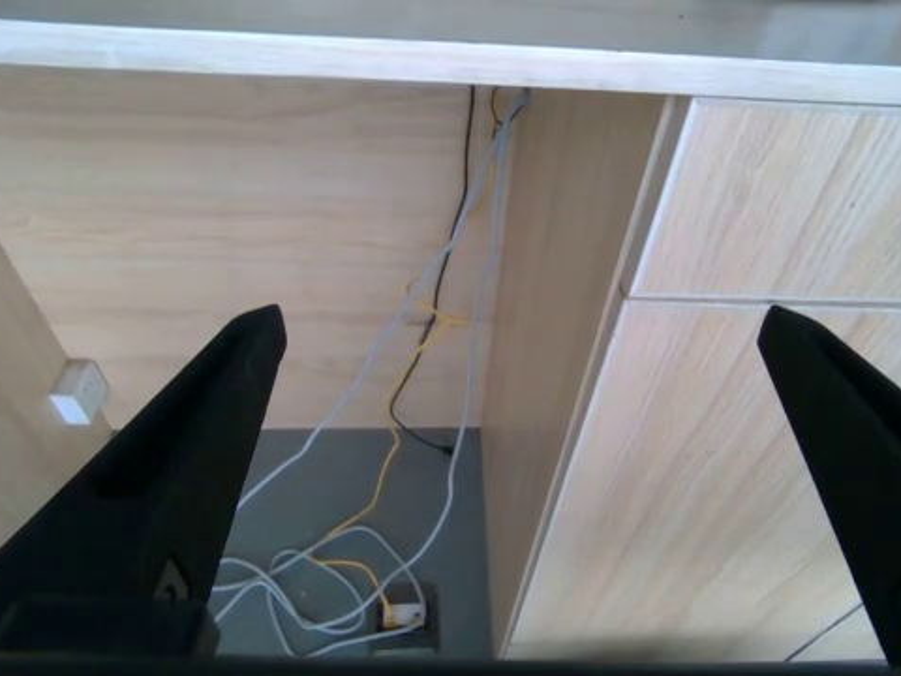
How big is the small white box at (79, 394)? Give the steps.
True span ≈ 11.3 cm
Edges: (66, 421), (95, 362)
Apparent span = √((95 − 66)² + (421 − 362)²) = 66 px
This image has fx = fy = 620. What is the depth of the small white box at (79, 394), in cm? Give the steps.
Distance = focal length × true span ÷ apparent span = 620 × 11.3 ÷ 66 = 106.2 cm
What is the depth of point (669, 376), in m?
0.482
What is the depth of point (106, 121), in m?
0.800
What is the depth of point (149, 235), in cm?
93.3
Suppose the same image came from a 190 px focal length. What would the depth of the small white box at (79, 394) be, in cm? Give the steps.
Distance = focal length × true span ÷ apparent span = 190 × 11.3 ÷ 66 = 32.5 cm
